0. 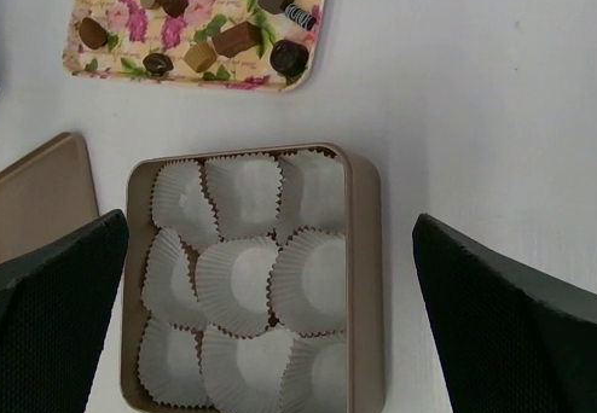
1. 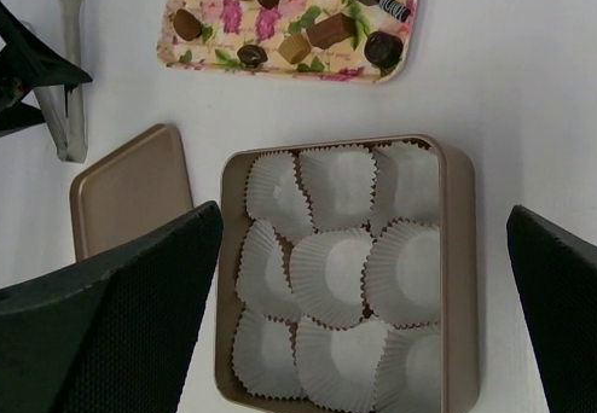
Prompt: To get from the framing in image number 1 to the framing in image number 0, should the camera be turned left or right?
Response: right

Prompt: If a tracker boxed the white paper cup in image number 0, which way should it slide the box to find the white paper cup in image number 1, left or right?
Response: right

